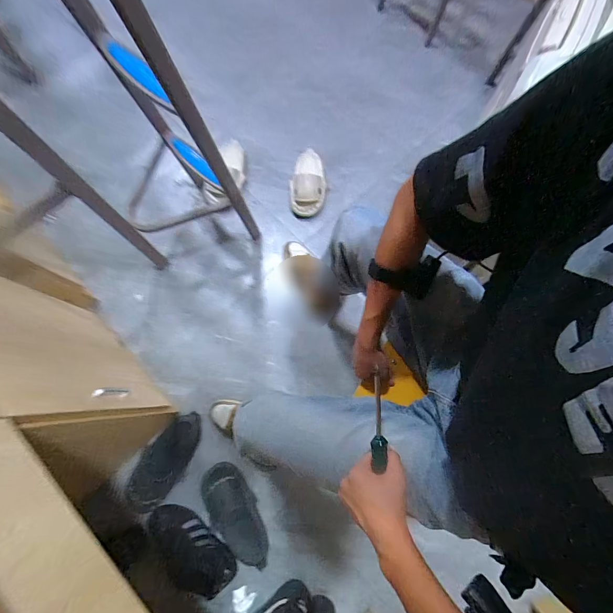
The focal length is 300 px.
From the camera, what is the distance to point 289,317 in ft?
3.385

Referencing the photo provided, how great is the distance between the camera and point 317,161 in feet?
3.718

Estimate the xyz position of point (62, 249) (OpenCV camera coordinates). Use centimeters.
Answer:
(-80.7, -18.7, 103.0)

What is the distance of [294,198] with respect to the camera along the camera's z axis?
109.9cm

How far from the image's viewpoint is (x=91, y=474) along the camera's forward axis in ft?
2.704

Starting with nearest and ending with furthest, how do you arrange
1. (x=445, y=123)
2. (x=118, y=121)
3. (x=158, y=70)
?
(x=158, y=70)
(x=445, y=123)
(x=118, y=121)

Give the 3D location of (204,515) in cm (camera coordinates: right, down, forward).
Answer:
(-29.3, 60.3, 85.0)

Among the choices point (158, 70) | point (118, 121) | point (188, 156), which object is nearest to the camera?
point (158, 70)

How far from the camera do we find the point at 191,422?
37.31 inches

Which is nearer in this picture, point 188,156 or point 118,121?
point 188,156

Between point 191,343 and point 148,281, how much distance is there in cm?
26.9

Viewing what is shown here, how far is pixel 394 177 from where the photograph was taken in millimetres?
1215

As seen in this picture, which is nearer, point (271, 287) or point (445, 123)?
point (271, 287)

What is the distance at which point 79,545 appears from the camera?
13.50 inches

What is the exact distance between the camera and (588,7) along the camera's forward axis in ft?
1.630

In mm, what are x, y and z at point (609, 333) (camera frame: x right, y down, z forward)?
(174, 16, 166)

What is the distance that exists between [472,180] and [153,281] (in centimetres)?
103.4

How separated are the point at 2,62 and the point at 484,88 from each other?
1939 mm

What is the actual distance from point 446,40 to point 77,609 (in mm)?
1928

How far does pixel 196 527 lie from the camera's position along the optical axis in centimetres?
83.3

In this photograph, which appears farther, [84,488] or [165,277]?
[165,277]

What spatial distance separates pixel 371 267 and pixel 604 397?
0.332 meters

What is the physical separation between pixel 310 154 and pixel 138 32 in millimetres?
743
